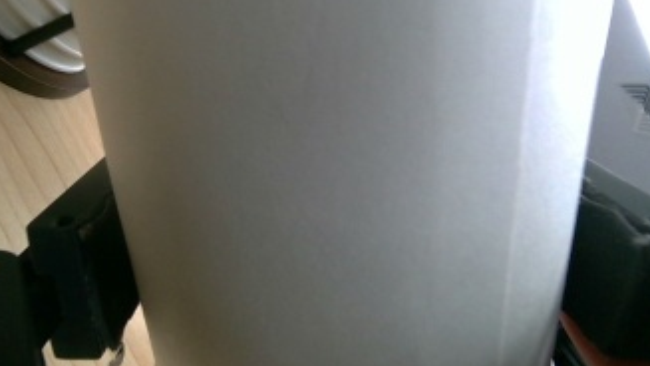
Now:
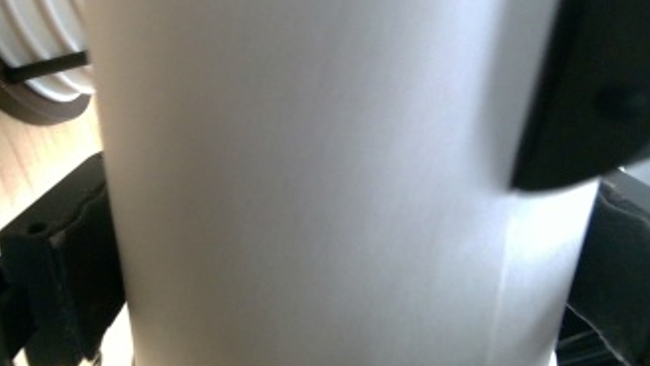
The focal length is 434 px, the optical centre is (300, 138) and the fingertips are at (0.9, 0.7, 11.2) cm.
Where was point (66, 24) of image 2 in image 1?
out of view
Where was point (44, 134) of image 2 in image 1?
[58, 106]
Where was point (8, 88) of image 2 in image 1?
[10, 62]
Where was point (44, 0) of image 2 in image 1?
out of view
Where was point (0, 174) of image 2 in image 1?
[16, 147]
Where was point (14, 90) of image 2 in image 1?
[16, 63]
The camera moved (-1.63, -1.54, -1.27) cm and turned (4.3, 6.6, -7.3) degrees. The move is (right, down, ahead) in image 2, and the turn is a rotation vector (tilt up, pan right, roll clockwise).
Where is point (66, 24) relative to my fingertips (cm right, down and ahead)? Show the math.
In image 1: out of view, so can't triangulate
Depth by eye ≈ 18.3 cm
Right of the camera = (x - centre x) × depth / focal length = (66 - 300) × 18.3 / 434 = -9.9 cm
Down from the camera = (y - centre y) × depth / focal length = (24 - 138) × 18.3 / 434 = -4.8 cm
Offset = (right, down, depth) - fingertips = (-9.9, -4.8, 18.3) - (0.9, 0.7, 11.2) = (-10.8, -5.5, 7.1) cm
Is that point where the fingertips would close? no
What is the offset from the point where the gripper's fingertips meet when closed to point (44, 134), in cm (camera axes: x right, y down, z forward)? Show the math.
In image 1: (58, 106)
Lens distortion: small
Without the rotation = (58, 106) rotated by (-4.3, -6.6, 7.3) degrees = (-6, 102)
Shift in x = -6 - 44 = -50 px
Pixels from centre = -6 - 300 = -306 px
Depth = (focal length × move right - pixels from centre × move ahead) / shift = (434 × (-1.63) - (-306) × (-1.27)) / (-50) = (-707.42 - 388.62) / (-50) = -1096.04 / (-50) = 21.9 cm
Right of the camera = (x - centre x) × depth / focal length = (44 - 300) × 21.9 / 434 = -12.9 cm
Down from the camera = (y - centre y) × depth / focal length = (134 - 138) × 21.9 / 434 = -0.2 cm
Offset = (right, down, depth) - fingertips = (-12.9, -0.2, 21.9) - (0.9, 0.7, 11.2) = (-13.8, -0.9, 10.7) cm
Is that point where the fingertips would close? no
